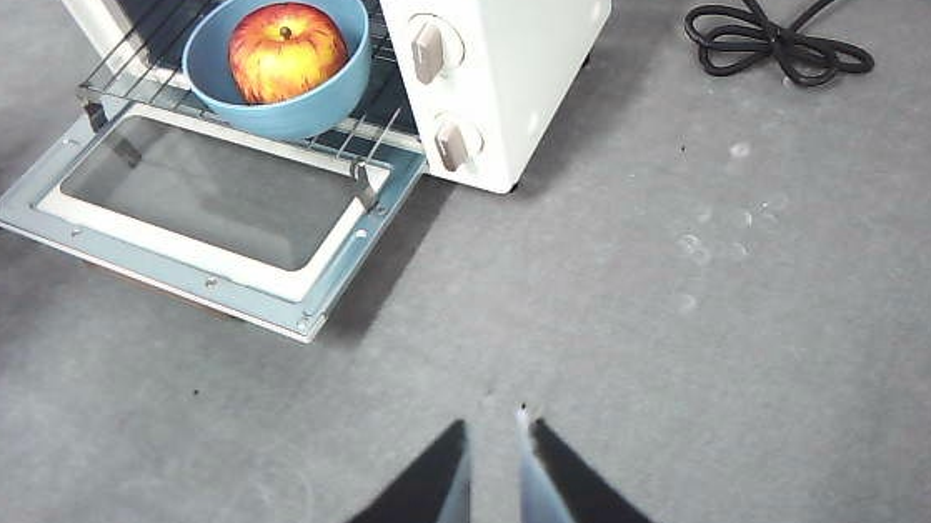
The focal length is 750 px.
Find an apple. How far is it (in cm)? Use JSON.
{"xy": [285, 45], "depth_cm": 44.9}
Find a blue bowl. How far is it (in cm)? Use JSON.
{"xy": [312, 112], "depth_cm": 45.4}
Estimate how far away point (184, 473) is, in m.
0.470
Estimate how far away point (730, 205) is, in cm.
53.4
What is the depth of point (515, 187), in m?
0.562
